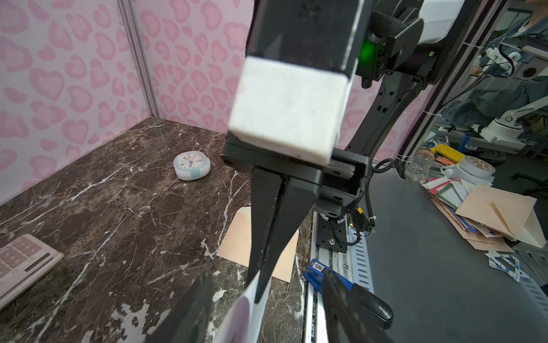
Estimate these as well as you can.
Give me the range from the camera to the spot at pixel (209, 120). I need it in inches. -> Somewhere near 32.5 in.
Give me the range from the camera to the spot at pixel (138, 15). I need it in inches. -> Somewhere near 25.9 in.
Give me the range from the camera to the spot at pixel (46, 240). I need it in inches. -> Somewhere near 15.3 in.
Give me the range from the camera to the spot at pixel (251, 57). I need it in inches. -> Somewhere near 2.1 in.
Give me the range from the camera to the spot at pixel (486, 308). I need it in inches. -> Somewhere near 14.9 in.
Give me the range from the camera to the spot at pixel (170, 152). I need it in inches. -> Somewhere near 25.3 in.
